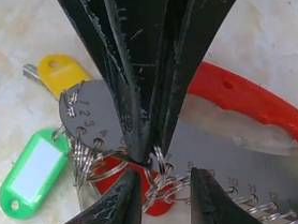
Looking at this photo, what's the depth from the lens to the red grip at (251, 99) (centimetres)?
about 22.6 cm

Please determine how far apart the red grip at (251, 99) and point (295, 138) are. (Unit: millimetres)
about 35 mm

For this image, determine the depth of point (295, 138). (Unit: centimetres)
about 23.1 cm

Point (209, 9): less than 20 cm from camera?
yes

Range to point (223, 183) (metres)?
about 0.177 m

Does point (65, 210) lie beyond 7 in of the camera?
yes

